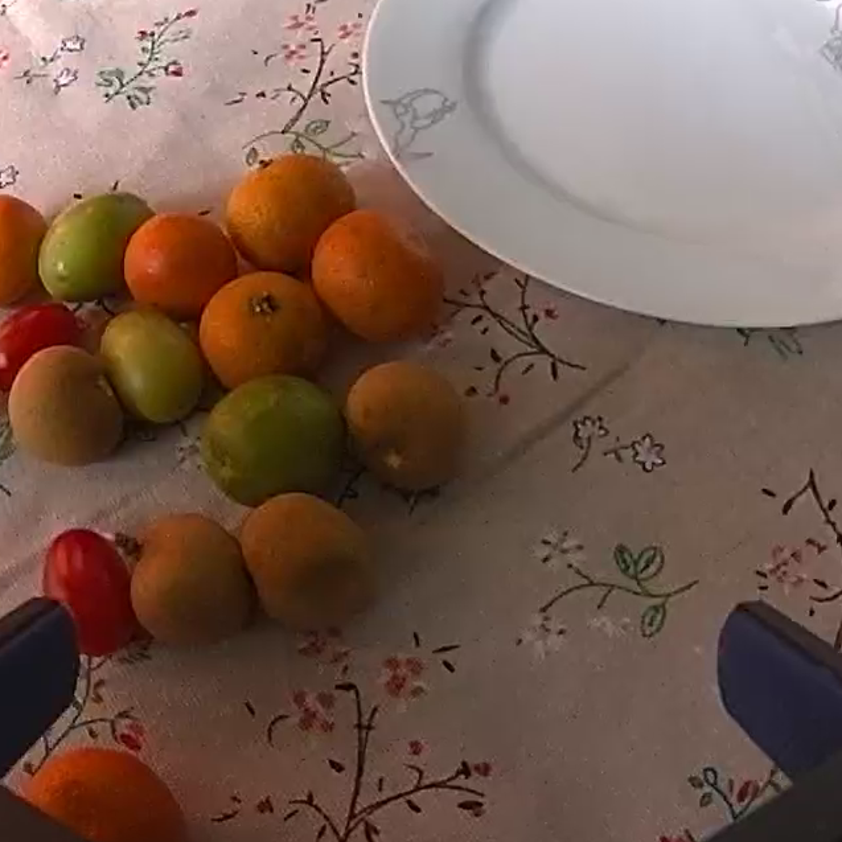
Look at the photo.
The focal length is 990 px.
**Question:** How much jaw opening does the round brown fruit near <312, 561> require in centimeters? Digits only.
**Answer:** 2.5

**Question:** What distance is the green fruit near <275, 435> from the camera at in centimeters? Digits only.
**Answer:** 21.1

